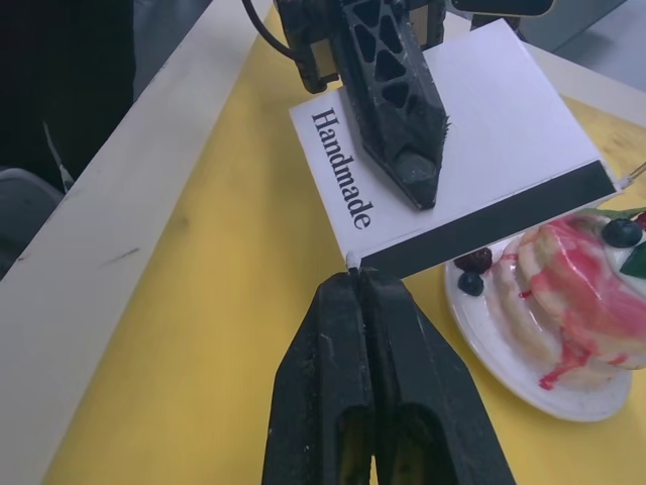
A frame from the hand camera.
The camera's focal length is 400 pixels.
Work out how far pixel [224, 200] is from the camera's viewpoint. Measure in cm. 21.6 centimeters.
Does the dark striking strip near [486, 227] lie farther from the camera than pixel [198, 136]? Nope.
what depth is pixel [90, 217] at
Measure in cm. 19.2 centimeters.
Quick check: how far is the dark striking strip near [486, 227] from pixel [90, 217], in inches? 7.1 inches.
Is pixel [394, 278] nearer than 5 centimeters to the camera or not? Nope.
